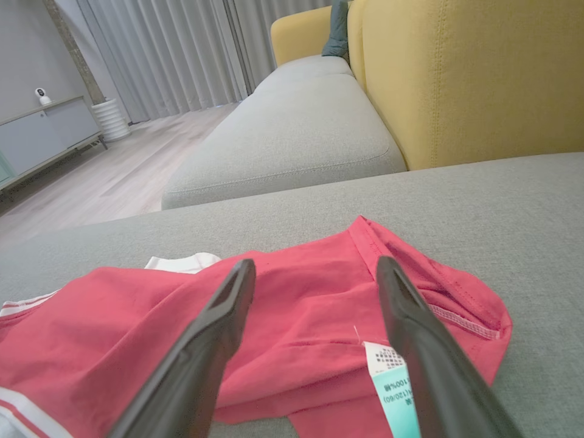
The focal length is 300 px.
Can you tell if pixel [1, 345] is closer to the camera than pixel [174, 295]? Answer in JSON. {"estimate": false}
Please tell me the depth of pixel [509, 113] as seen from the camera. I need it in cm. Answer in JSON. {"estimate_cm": 46.6}
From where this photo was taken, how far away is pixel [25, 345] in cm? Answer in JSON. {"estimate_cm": 24.3}
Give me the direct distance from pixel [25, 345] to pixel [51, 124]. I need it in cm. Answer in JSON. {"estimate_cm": 288.2}
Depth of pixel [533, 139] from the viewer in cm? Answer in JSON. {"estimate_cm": 48.2}
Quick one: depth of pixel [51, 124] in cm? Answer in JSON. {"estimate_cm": 245.0}
